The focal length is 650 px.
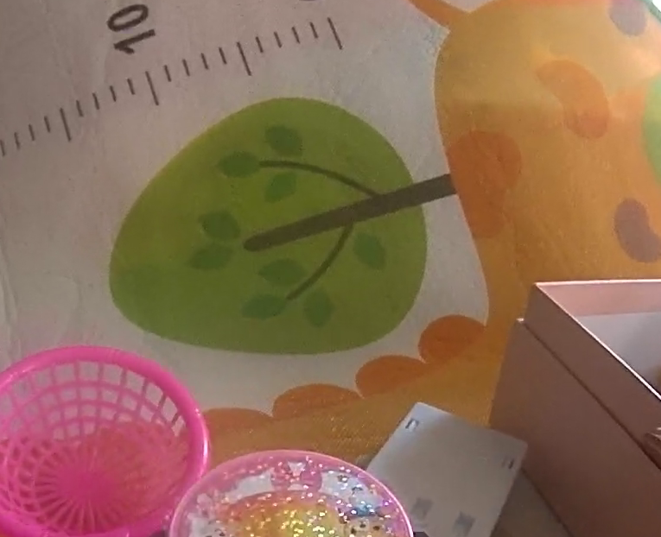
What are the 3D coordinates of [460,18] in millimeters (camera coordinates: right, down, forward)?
(75, -146, 349)

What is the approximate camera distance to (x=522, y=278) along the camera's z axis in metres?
0.336

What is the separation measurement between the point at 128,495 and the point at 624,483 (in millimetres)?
158

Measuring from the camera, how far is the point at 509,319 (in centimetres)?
32.9

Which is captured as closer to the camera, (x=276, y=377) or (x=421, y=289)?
(x=276, y=377)

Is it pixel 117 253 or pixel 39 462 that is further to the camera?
pixel 117 253

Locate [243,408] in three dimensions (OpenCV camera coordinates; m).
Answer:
(-0.037, 0.059, 0.265)

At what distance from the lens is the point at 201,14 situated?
1.102 ft

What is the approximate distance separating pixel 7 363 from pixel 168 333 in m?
0.082

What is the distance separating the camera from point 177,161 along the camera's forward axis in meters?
0.328

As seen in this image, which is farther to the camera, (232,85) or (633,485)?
(232,85)

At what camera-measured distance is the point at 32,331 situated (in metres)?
0.300

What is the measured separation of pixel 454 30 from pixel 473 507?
26.2 cm

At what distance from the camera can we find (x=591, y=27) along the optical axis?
1.204ft

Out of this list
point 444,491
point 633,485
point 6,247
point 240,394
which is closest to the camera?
point 633,485

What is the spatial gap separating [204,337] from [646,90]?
31.1 cm

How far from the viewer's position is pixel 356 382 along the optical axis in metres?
0.291

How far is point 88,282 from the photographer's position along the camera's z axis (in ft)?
1.041

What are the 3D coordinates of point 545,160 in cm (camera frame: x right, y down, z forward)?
(12.0, -6.4, 34.5)

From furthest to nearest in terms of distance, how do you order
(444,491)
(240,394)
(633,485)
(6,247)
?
(6,247)
(240,394)
(444,491)
(633,485)

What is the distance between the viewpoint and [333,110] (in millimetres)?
337

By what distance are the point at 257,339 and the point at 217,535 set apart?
199 mm
